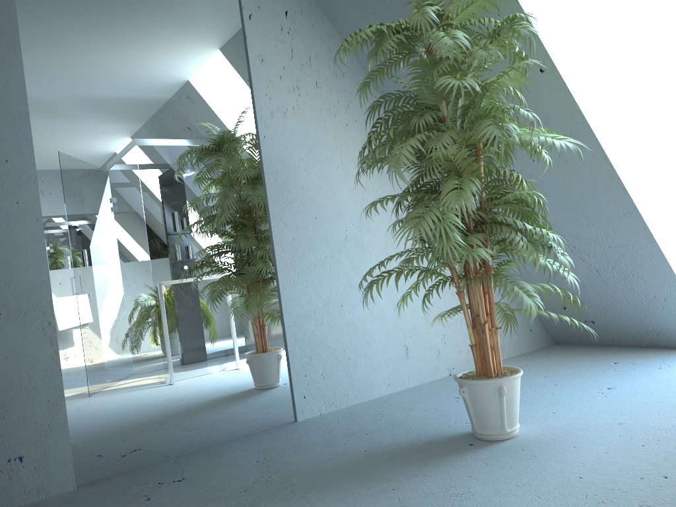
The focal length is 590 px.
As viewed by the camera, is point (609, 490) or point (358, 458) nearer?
point (609, 490)

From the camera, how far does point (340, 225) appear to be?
134 inches

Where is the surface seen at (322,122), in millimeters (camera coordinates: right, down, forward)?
(-90, -758, 3388)

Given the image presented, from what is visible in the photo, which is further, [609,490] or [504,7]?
[504,7]

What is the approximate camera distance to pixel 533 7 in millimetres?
2754

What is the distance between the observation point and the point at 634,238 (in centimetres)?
325

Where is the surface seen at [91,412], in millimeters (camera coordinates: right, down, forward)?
(-1086, 699, 2578)

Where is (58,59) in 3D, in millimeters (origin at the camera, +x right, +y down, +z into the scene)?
(-1260, -873, 2638)

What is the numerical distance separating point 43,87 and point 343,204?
1634mm

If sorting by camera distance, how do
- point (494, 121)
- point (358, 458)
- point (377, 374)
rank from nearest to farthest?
point (494, 121)
point (358, 458)
point (377, 374)

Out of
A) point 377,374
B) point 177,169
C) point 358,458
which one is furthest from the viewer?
point 377,374

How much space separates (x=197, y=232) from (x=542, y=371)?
217cm

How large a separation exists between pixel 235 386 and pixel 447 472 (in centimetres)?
125

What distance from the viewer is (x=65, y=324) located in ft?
8.37

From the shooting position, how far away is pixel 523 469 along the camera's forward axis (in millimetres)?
2046

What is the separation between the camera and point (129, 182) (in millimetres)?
2759

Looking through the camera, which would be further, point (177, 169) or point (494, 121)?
point (177, 169)

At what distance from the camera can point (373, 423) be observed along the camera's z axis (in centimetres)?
289

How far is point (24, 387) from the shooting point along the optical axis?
2429mm

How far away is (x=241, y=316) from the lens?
3.01m

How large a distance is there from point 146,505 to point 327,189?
1.87 meters

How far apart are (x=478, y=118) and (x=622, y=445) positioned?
1.33 m

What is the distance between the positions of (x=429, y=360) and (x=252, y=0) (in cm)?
235
